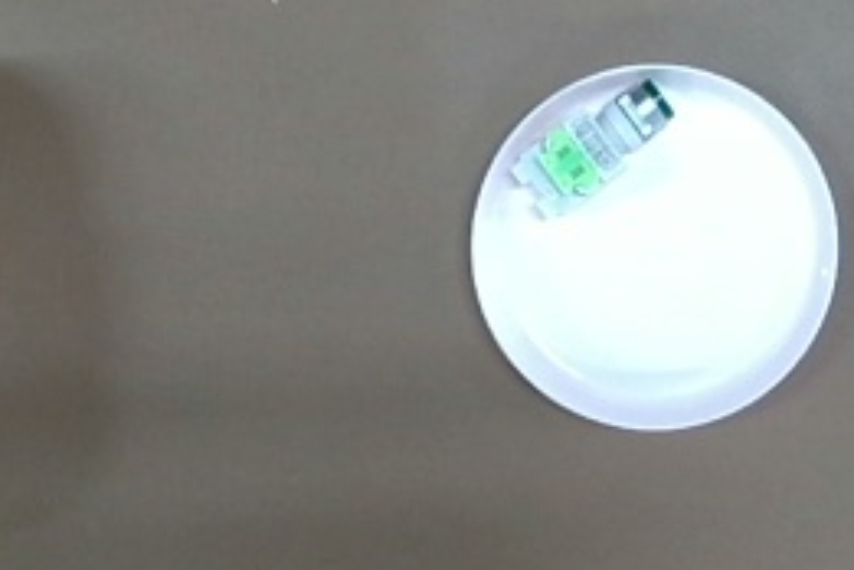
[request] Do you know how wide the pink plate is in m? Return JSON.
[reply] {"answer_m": 0.186}
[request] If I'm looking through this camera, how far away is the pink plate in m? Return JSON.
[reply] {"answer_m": 0.658}
